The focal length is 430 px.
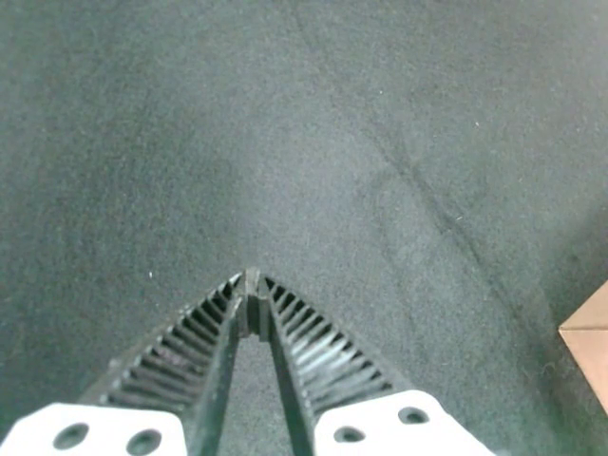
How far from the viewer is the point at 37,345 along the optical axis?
0.131 meters

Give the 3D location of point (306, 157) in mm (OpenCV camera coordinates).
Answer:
(1, -30, 182)

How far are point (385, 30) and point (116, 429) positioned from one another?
21.2 cm

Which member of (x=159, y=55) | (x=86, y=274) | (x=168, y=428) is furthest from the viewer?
(x=159, y=55)

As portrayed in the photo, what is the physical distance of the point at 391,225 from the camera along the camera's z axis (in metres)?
0.187

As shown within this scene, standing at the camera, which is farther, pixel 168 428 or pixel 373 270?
pixel 373 270

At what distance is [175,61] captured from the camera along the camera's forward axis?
0.174 m

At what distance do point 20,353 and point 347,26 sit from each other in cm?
19.1

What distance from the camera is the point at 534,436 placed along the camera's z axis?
7.15 inches

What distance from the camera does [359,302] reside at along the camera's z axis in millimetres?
172

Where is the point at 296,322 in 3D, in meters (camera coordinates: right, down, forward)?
(-0.001, 0.022, 0.098)

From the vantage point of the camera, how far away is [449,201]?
20.2 cm

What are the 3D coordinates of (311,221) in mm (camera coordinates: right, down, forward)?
(3, -2, 174)

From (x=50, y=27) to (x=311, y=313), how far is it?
0.148 meters

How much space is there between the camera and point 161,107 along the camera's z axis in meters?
0.166

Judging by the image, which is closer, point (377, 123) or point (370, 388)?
point (370, 388)

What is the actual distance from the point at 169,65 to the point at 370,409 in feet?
0.498

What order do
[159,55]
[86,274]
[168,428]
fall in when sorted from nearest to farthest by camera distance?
[168,428], [86,274], [159,55]

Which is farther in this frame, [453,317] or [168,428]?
[453,317]

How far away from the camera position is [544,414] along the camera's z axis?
187 mm

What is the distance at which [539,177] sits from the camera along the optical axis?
0.227 m

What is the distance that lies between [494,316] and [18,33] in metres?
0.222

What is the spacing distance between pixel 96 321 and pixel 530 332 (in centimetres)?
18.1
